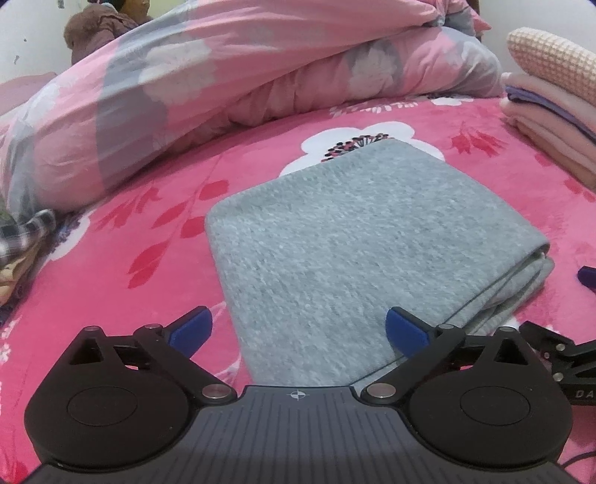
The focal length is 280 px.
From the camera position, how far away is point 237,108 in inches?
19.74

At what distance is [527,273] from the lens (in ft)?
0.468

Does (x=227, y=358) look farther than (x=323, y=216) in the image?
No

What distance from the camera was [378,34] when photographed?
1.497ft

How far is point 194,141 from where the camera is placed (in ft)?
1.686

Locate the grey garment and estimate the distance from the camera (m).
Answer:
(346, 238), 0.202 m

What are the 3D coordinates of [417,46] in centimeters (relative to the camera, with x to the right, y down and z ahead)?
(27.7, -46.3, 48.4)

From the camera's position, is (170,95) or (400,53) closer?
(170,95)

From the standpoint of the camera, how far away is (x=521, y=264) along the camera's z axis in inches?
5.64

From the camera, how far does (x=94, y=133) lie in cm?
35.7

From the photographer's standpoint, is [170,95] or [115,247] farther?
[170,95]

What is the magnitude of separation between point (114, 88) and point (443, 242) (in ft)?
1.644

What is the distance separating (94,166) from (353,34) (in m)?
0.553

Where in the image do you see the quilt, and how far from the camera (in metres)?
(231, 74), 0.396 metres

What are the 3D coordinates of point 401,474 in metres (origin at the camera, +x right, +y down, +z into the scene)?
(0.019, 0.042, 0.035)

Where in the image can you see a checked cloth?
[28, 231]

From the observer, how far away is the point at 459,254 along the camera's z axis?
0.158 metres

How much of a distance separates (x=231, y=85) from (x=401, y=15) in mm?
402

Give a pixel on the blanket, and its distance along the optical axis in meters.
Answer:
(111, 260), 0.310 meters

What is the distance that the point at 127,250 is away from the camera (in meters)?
0.318

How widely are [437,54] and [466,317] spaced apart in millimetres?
652
